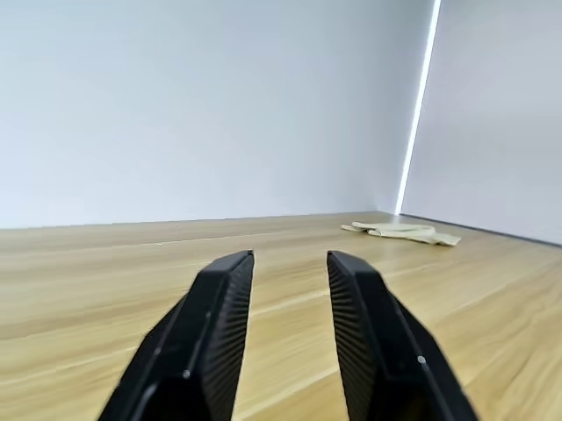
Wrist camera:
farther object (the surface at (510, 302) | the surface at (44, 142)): the surface at (44, 142)
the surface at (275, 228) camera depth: 665 mm
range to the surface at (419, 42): 933 mm
